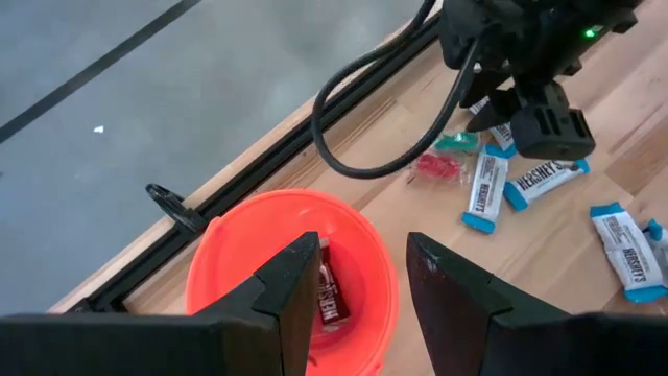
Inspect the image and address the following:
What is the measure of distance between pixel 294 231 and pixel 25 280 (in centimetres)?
156.8

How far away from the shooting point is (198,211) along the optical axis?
0.360 metres

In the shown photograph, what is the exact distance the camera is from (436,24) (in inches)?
16.18

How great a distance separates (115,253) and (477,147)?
54.29 inches

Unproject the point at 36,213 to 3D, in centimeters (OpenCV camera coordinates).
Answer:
(-121.6, 9.2, 135.5)

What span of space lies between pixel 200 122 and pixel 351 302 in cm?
133.0

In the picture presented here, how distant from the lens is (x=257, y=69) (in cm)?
145.5

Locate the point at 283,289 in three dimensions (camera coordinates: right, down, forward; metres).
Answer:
(-0.011, 0.020, 0.068)

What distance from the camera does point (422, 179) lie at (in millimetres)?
366

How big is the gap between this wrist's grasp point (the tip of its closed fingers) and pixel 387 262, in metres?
0.128

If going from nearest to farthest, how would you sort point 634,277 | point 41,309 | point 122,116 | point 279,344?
point 279,344
point 634,277
point 41,309
point 122,116

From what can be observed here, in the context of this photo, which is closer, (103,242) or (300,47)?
(103,242)

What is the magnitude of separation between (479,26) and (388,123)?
172mm

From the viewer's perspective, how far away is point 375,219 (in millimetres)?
358

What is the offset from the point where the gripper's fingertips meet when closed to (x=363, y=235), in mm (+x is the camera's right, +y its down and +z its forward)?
(10, 13, 133)

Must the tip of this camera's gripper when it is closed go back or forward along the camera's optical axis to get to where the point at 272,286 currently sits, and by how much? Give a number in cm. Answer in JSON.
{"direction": "back", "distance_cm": 4.1}

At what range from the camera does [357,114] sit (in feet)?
1.293

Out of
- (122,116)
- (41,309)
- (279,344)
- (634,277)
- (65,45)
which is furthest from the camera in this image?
(65,45)

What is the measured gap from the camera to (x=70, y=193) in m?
1.365

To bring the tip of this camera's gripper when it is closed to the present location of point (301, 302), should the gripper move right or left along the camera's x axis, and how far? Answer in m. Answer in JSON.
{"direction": "left", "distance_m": 0.018}

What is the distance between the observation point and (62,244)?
130.7 centimetres

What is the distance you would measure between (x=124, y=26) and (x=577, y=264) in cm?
196.6

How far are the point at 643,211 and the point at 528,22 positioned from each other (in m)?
0.251

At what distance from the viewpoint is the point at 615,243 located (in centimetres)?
32.1

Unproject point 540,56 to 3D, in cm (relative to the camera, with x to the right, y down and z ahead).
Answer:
(14.6, -9.6, 23.9)

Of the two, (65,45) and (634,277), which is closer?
(634,277)

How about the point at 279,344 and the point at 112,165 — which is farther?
the point at 112,165
